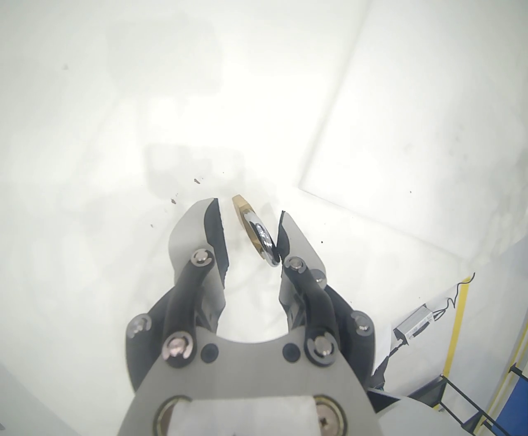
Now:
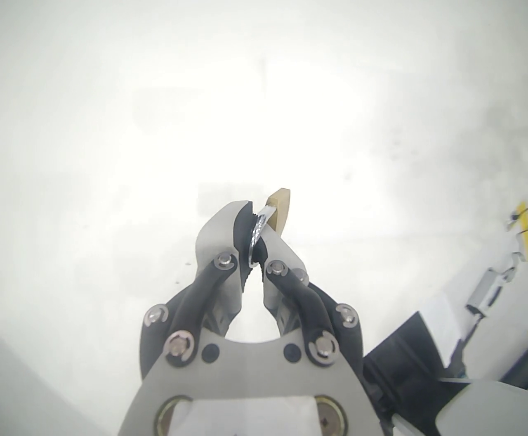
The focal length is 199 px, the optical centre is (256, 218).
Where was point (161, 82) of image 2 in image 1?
out of view
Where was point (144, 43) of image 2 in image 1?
out of view
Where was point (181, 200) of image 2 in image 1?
[222, 87]
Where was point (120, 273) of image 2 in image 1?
[96, 156]
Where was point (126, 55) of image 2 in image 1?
out of view
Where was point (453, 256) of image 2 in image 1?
[449, 274]
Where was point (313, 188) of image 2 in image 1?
[373, 148]
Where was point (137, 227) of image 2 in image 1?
[146, 98]
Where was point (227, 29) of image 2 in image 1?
out of view
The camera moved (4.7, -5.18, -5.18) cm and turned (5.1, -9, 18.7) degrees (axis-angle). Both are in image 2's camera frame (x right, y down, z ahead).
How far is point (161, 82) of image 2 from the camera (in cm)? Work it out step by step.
Same point in image 1: out of view, so can't triangulate
Depth ≈ 18.2 cm
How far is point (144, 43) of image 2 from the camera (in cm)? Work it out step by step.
Same point in image 1: out of view, so can't triangulate
Depth ≈ 17.5 cm
